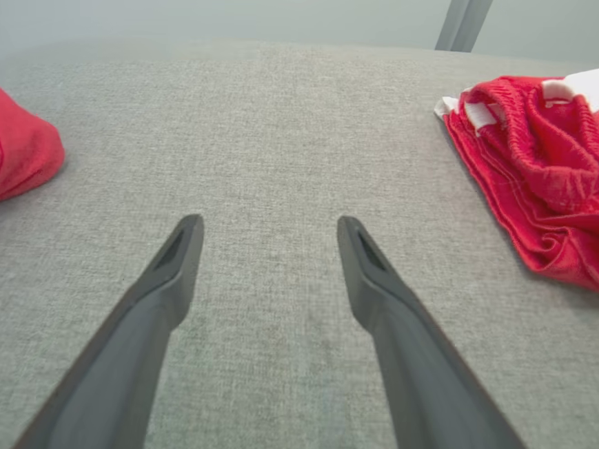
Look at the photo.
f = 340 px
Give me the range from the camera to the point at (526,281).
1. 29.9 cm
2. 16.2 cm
2
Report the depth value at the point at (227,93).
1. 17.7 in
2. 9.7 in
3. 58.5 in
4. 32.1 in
2
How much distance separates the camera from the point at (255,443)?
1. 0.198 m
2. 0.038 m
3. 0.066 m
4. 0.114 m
4
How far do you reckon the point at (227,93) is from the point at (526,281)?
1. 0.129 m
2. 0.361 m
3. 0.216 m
3
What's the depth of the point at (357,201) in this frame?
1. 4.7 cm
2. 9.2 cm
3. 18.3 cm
3
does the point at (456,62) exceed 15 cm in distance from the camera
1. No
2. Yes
2
